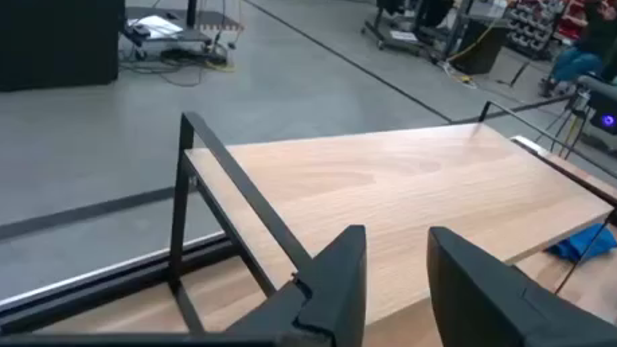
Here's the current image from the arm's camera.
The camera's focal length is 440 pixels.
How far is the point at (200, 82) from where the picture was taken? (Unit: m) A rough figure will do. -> It's roughly 2.5 m from the lens.
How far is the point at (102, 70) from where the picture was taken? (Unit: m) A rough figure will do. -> It's roughly 2.3 m from the lens.
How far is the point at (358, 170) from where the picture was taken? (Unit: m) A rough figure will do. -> It's roughly 0.4 m from the lens.
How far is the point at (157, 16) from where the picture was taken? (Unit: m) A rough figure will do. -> It's roughly 3.0 m from the lens.
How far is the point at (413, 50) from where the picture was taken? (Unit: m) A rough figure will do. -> It's roughly 3.9 m from the lens.
